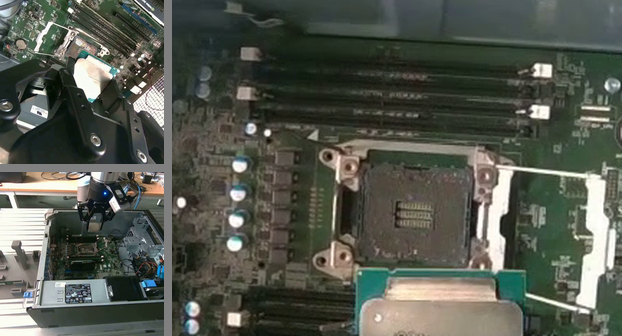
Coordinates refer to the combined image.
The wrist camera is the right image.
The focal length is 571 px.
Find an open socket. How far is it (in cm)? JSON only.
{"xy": [398, 213], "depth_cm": 30.0}
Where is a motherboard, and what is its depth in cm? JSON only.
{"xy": [236, 201], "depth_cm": 30.5}
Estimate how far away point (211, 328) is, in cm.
30.4
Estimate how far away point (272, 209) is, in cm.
30.3
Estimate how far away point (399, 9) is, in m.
0.240
